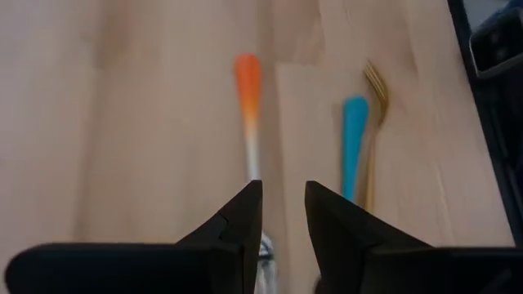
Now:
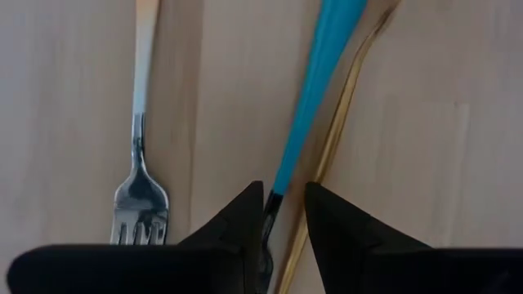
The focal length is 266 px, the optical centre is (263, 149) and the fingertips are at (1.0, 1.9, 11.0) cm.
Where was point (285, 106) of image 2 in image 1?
[337, 180]
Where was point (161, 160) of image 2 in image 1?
[268, 220]
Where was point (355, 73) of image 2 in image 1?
[373, 153]
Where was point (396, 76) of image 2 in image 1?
[397, 154]
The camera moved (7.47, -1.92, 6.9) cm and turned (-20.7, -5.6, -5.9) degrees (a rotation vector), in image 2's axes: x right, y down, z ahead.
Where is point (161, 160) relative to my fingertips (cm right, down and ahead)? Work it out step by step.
Same point in image 1: (268, 220)
Lens distortion: small
Corrected for the turn = (268, 220) rotated by (20.7, 5.6, 5.9) degrees = (292, 124)
Disparity in x = 292 - 161 = 131 px
Pixels from centre = 292 - 263 = 29 px
Depth = (focal length * move right - pixels from centre * move ahead) / disparity = (266 * 7.47 - 29 * 6.9) / 131 = (1987.02 - 200.1) / 131 = 1786.92 / 131 = 13.6 cm
Right of the camera = (x - centre x) * depth / focal length = (161 - 263) * 13.6 / 266 = -5.2 cm
Down from the camera = (y - centre y) * depth / focal length = (160 - 149) * 13.6 / 266 = 0.6 cm
Offset = (right, down, depth) - fingertips = (-5.2, 0.6, 13.6) - (1.0, 1.9, 11.0) = (-6.2, -1.3, 2.6) cm
Between the fingers? no
